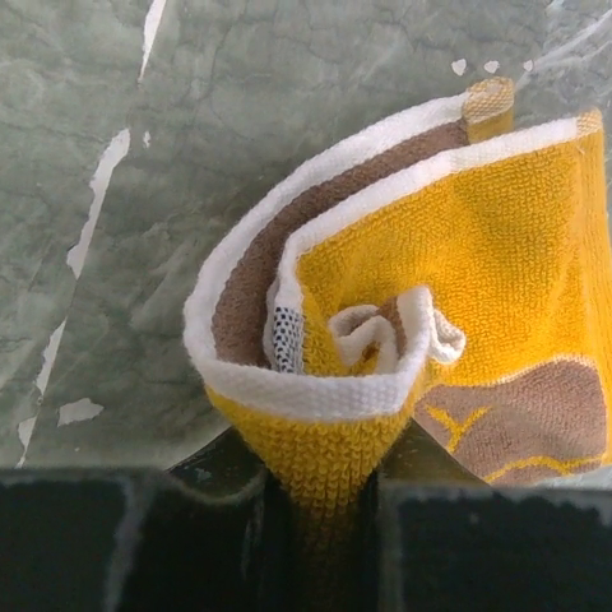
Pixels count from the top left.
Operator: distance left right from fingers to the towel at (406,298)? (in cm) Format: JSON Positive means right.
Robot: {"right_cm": 1.6}
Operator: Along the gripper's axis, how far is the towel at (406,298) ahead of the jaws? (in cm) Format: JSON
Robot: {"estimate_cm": 0.7}
